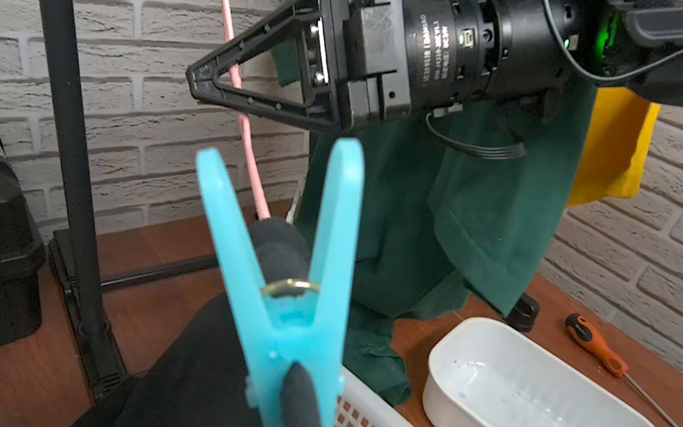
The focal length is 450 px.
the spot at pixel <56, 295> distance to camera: 0.54 m
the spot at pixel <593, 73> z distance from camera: 0.27 m
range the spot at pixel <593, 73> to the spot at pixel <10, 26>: 0.60 m
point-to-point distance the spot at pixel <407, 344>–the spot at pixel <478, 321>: 0.10 m
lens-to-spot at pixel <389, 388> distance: 0.52 m
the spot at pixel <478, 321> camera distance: 0.59 m
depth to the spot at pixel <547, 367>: 0.57 m
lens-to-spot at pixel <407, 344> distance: 0.61 m
